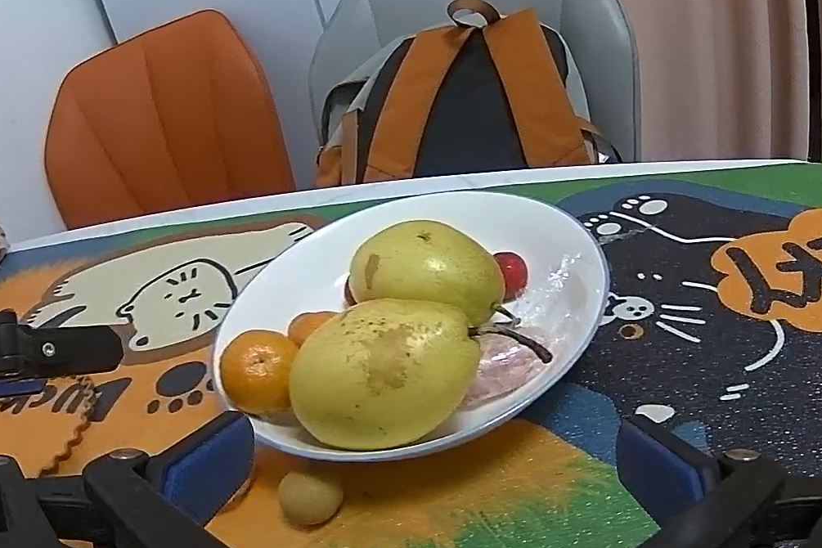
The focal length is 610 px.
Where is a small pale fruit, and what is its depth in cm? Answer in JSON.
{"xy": [416, 258], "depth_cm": 29.2}
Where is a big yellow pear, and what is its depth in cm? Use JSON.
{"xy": [384, 369], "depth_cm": 22.2}
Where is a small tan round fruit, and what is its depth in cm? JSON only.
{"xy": [307, 495], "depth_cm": 23.9}
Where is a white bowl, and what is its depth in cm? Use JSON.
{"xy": [562, 303], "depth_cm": 29.8}
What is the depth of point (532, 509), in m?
0.232
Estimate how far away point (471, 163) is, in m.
0.678
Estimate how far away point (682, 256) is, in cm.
34.1
